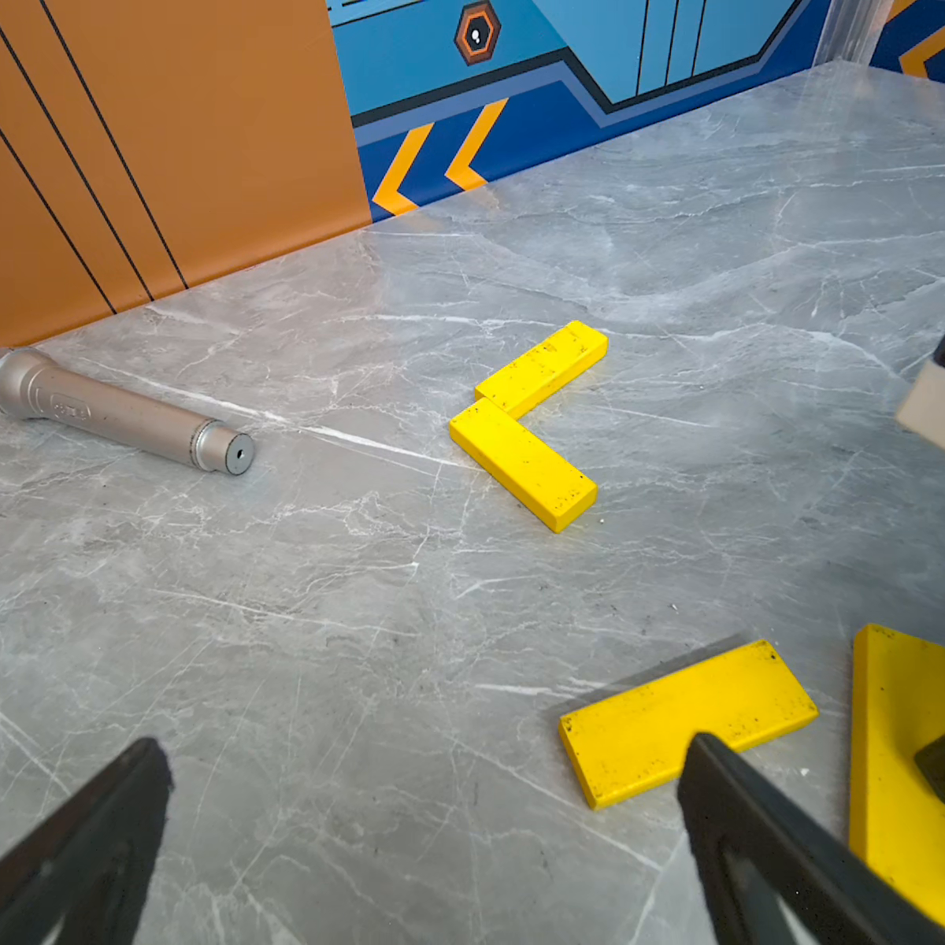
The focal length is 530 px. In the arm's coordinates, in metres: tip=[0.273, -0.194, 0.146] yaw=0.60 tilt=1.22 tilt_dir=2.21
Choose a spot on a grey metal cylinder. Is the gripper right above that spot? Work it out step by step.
Grey metal cylinder: pixel (31, 388)
Spot straight below the gripper: (470, 876)
Gap right in the image ~ -0.289 m
Gap up in the image ~ 0.258 m
Image right, in the arm's axes = (cos(yaw), sin(yaw)) = (cos(0.60), sin(0.60)) = (0.825, 0.565)
Image up, in the arm's axes = (-sin(yaw), cos(yaw)) = (-0.565, 0.825)
Move = gap right * image right + gap up * image up = -0.289 * (0.825, 0.565) + 0.258 * (-0.565, 0.825) = (-0.384, 0.050) m
New position = tip + move = (0.273, -0.194) + (-0.384, 0.050) = (-0.111, -0.144) m
Distance to move = sqrt((-0.384)**2 + 0.050**2) = 0.387 m
Lined up (within 0.02 m)? 0.387 >= 0.02, so no
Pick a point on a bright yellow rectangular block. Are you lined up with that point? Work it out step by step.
Bright yellow rectangular block: pixel (556, 362)
Spot straight below the gripper: (470, 876)
Gap right in the image ~ 0.069 m
Gap up in the image ~ 0.245 m
Image right, in the arm's axes = (cos(yaw), sin(yaw)) = (cos(0.60), sin(0.60)) = (0.825, 0.565)
Image up, in the arm's axes = (-sin(yaw), cos(yaw)) = (-0.565, 0.825)
Move = gap right * image right + gap up * image up = 0.069 * (0.825, 0.565) + 0.245 * (-0.565, 0.825) = (-0.081, 0.241) m
New position = tip + move = (0.273, -0.194) + (-0.081, 0.241) = (0.192, 0.047) m
Distance to move = sqrt((-0.081)**2 + 0.241**2) = 0.254 m
Lined up (within 0.02 m)? 0.254 >= 0.02, so no
